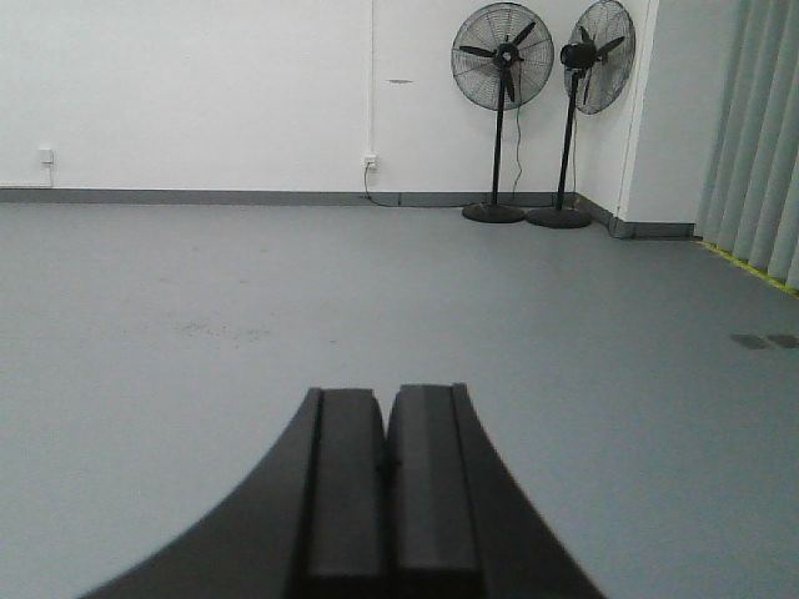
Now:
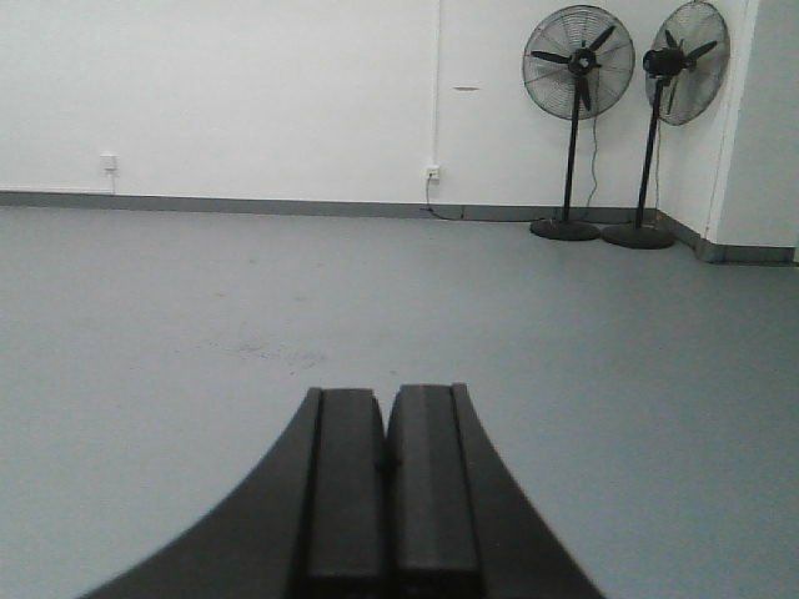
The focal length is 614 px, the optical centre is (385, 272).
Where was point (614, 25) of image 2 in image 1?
[535, 21]
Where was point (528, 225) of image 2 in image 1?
[461, 209]
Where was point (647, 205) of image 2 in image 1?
[566, 189]
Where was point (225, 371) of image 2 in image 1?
[174, 348]
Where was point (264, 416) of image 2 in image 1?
[213, 385]
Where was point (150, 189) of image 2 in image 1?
[89, 181]
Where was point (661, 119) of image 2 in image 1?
[577, 108]
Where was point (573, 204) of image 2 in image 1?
[501, 189]
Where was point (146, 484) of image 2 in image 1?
[105, 447]
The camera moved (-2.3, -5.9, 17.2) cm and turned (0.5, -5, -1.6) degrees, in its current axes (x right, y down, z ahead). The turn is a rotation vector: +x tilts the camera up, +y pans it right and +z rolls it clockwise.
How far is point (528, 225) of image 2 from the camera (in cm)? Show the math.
Match in image 1: (461, 209)
Lens distortion: small
With the camera's turn undone = (461, 209) rotated by (-0.5, 5, 1.6) degrees = (518, 216)
Shift in x = 518 - 528 = -10 px
Pixels from centre = 518 - 385 = 133 px
Depth = (focal length · move right - pixels from centre · move ahead) / shift = (614 · (-2.3) - 133 · 17.2) / (-10) = (-1412.2 - 2287.6) / (-10) = -3699.8 / (-10) = 370.0 cm
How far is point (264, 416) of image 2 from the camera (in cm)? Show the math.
Match in image 1: (213, 385)
Lens distortion: small
With the camera's turn undone = (213, 385) rotated by (-0.5, 5, 1.6) degrees = (266, 384)
Shift in y = 384 - 416 = -32 px
Pixels from centre = 384 - 272 = 112 px
Depth = (focal length · move down - pixels from centre · move ahead) / shift = (614 · (-5.9) - 112 · 17.2) / (-32) = (-3622.6 - 1926.4) / (-32) = -5549 / (-32) = 173.4 cm
